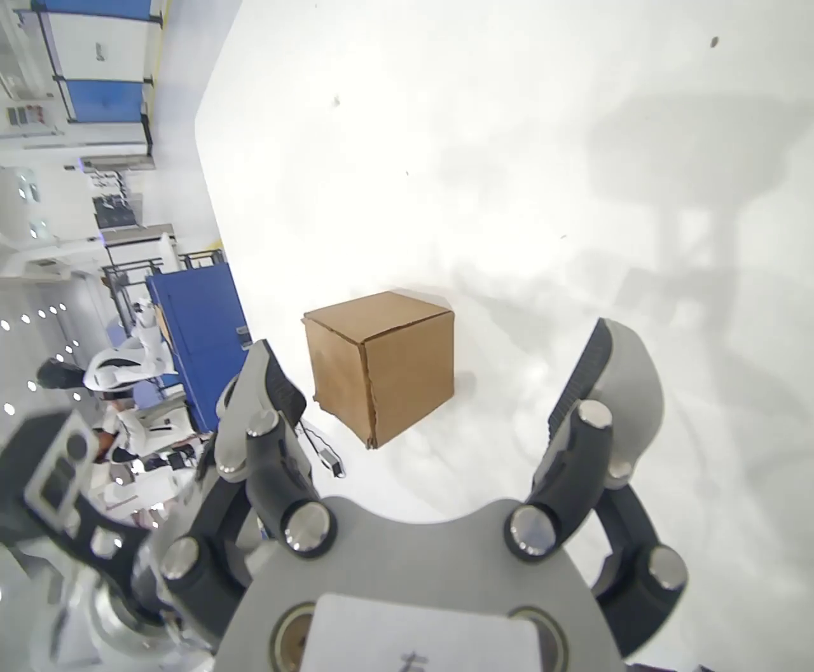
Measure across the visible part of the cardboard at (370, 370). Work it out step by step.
Physical size: about 11.1 cm
Edge pixels: (314, 379), (453, 359)
Apparent size = sqrt((453 - 314)^2 + (379 - 359)^2) = 140 px
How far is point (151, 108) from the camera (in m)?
3.92
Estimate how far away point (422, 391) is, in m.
0.22
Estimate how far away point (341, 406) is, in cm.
22.1
